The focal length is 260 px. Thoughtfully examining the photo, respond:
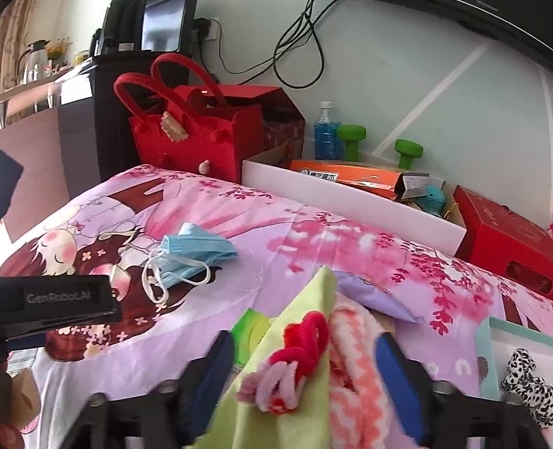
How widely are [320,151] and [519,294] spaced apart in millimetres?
563

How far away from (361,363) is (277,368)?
0.220 ft

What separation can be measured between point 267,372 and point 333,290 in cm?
10.8

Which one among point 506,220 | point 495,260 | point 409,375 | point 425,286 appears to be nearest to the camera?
point 409,375

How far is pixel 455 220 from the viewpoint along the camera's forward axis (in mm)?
414

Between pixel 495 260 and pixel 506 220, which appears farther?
pixel 506 220

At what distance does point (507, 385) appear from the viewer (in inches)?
5.22

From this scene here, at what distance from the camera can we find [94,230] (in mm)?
289

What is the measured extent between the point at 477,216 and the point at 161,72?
839 mm

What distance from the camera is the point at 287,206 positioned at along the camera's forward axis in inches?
15.99

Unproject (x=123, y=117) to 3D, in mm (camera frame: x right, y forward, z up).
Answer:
(-385, 539, 280)

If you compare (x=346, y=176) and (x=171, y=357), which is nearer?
(x=171, y=357)

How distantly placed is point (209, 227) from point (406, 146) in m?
0.500

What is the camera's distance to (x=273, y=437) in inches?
3.63

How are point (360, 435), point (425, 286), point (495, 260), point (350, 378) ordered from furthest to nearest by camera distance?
point (495, 260) > point (425, 286) > point (350, 378) > point (360, 435)

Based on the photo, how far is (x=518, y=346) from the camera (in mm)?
181

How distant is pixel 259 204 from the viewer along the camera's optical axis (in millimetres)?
405

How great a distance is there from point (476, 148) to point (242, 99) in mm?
582

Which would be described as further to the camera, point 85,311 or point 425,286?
point 425,286

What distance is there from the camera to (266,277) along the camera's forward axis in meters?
0.263

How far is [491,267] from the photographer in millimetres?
367

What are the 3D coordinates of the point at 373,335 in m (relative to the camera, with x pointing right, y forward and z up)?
(0.074, 0.179, -0.085)

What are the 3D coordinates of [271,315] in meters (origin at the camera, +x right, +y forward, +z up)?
(-0.005, 0.221, -0.079)
